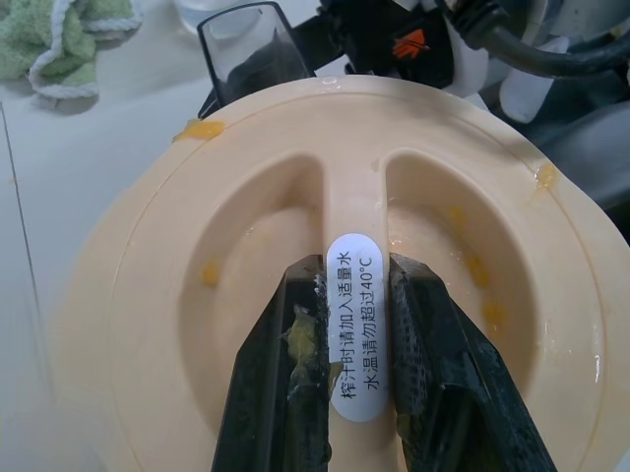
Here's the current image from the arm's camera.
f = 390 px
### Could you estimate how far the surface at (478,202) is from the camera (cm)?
11.4 cm.

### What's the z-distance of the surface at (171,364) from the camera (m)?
0.096 m.

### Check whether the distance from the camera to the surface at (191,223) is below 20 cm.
Yep.

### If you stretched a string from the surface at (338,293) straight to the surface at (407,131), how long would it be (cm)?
5.9 cm.

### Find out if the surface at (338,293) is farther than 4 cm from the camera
Yep.

